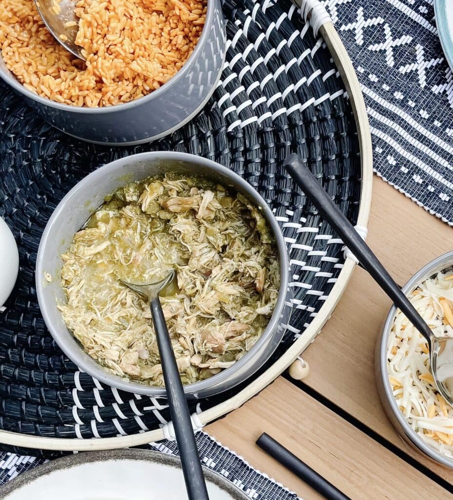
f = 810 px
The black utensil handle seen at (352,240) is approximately 0.008 metres in width.
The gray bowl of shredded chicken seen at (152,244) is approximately 0.153 metres in width.
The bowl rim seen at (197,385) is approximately 0.152 metres in width.
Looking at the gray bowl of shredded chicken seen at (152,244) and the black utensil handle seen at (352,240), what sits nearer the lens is the black utensil handle.
